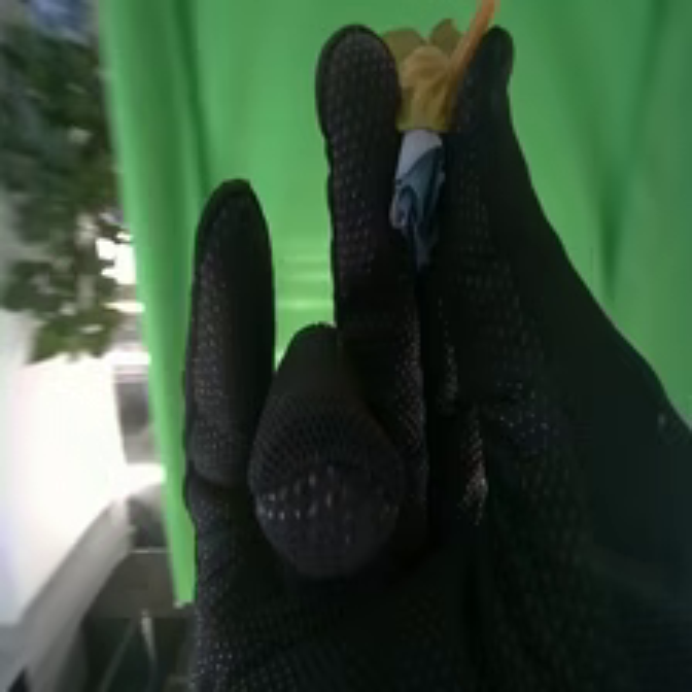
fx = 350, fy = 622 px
Compute the depth of the surface at (x=257, y=168) in camera coordinates. Answer in centimeters. A rough figure will do.
around 107cm
Depth estimate for the surface at (x=520, y=100), please. Answer in centimeters. A rough figure will do.
around 100cm
I need the actual distance from the surface at (x=257, y=168) to the surface at (x=520, y=100), not the on-screen one. Answer in centimeters. A rough figure will do.
around 78cm
